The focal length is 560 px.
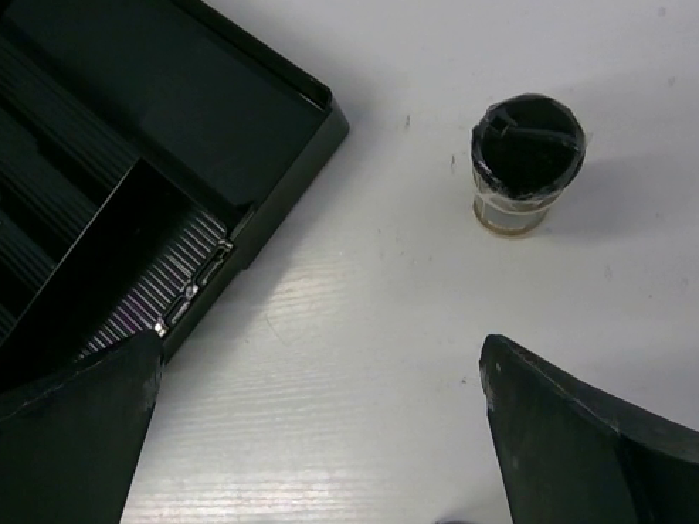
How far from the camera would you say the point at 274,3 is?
354 mm

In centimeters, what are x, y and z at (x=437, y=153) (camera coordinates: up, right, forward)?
(6.2, 5.0, 32.4)

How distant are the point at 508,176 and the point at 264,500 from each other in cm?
23.2

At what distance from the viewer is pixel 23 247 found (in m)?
0.361

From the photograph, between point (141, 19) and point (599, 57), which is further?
point (141, 19)

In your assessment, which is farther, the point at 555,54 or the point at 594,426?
the point at 555,54

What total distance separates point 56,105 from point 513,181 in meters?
0.311

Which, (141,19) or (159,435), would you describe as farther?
(141,19)

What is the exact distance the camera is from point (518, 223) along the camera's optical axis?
0.898 feet

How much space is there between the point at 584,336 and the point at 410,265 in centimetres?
10.1

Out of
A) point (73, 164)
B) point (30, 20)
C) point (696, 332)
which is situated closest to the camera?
point (696, 332)

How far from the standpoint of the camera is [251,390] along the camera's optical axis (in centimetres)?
33.0

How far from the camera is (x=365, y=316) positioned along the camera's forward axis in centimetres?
32.2

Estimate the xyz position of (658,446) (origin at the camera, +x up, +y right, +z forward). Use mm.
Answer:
(-25, 42, 75)

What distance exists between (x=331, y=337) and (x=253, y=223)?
0.268 ft

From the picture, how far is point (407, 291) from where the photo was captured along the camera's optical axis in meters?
0.319

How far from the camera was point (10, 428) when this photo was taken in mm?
83

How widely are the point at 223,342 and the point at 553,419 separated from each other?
265 millimetres

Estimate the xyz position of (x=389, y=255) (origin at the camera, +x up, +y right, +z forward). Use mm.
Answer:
(3, 23, 323)

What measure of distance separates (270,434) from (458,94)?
0.227 meters

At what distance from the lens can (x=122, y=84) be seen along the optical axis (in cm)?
36.4

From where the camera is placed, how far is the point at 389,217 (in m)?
0.325

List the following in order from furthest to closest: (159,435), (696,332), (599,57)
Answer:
(159,435) → (599,57) → (696,332)
